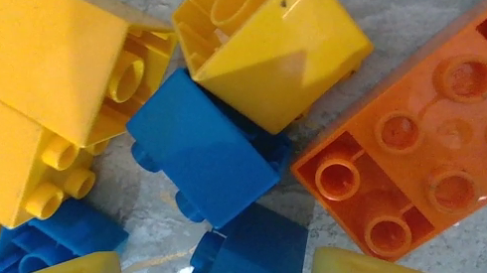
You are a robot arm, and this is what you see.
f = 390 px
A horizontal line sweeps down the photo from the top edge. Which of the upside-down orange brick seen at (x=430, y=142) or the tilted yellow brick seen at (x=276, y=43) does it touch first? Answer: the tilted yellow brick
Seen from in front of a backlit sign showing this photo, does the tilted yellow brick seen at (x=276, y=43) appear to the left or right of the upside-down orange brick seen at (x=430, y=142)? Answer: left
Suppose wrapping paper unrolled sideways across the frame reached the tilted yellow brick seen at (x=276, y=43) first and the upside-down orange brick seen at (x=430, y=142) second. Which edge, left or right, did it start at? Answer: left
